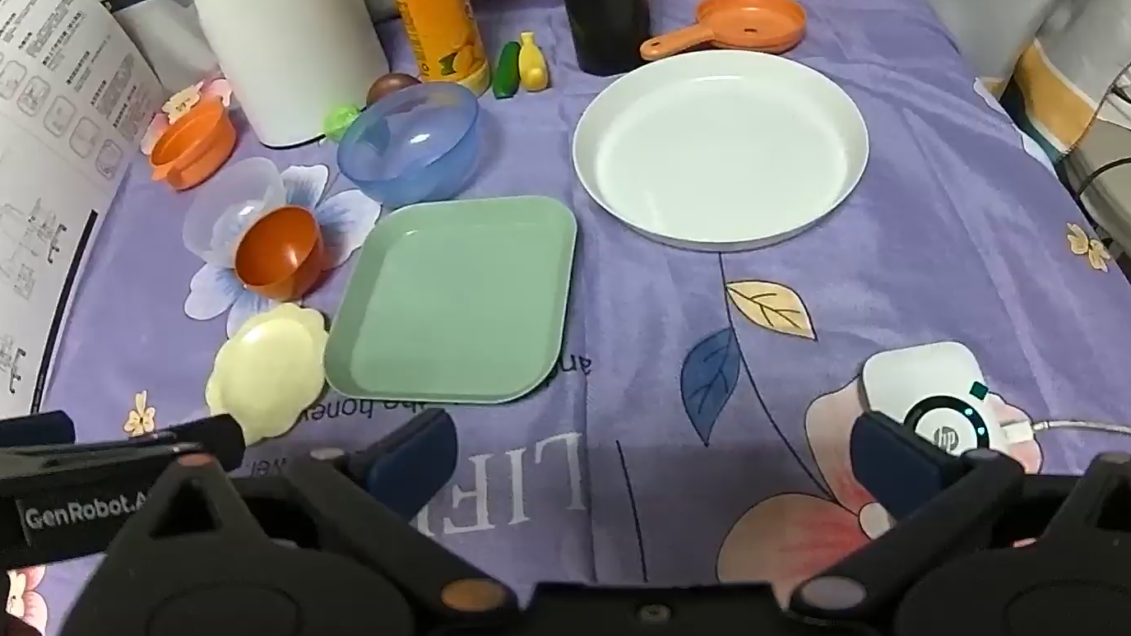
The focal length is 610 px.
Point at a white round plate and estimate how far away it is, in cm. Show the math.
Pixel: (703, 149)
Edge pixels: (573, 150), (867, 150)
Apparent span = 867 - 573 = 294 px
True span: about 18.8 cm
Distance from the camera = focal length * true span / apparent span = 610 * 18.8 / 294 = 39.0 cm
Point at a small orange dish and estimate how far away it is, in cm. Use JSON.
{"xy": [279, 253], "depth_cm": 35.3}
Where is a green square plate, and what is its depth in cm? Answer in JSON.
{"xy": [456, 294], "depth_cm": 33.9}
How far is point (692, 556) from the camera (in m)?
0.237
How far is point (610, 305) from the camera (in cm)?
32.5
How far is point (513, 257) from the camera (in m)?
0.351
